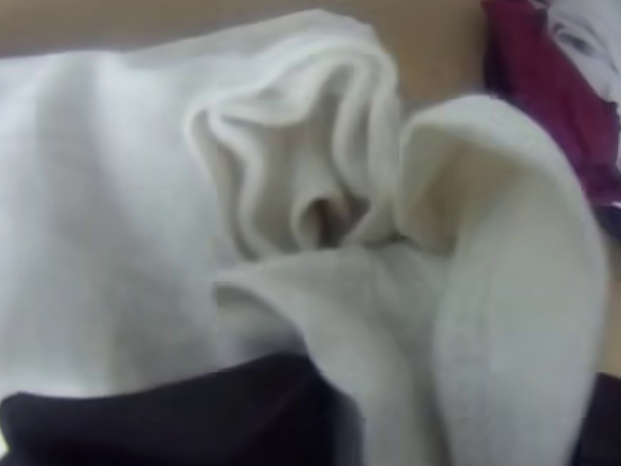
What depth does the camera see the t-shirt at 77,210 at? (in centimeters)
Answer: 16.9
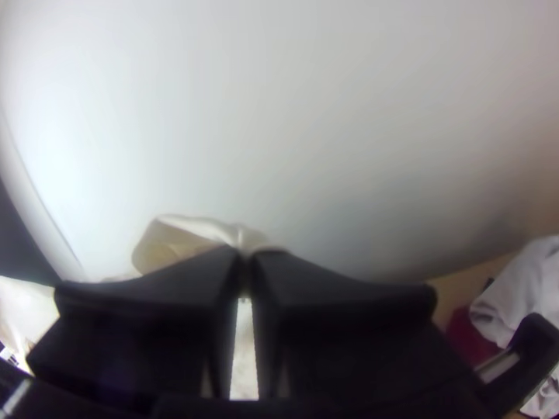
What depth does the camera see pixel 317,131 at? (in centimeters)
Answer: 43.1
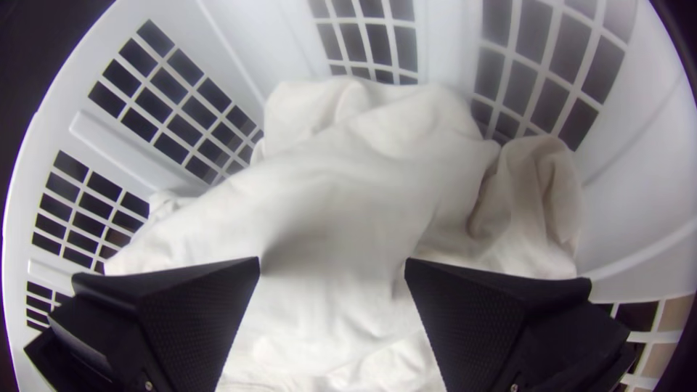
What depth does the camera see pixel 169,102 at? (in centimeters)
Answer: 17.2
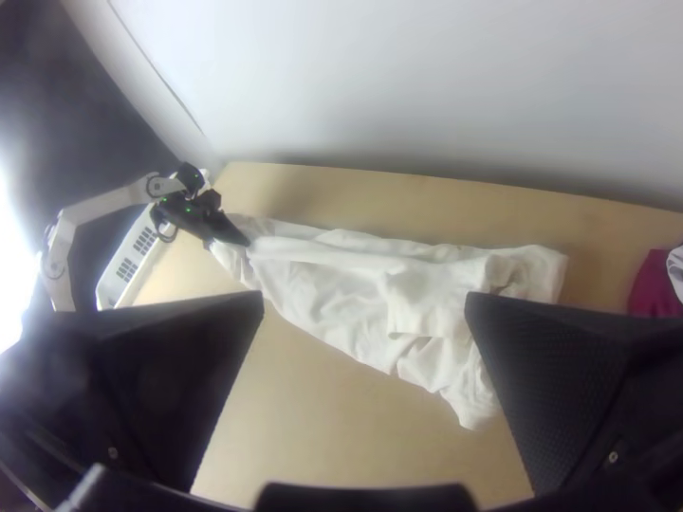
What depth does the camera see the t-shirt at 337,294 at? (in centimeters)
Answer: 48.3
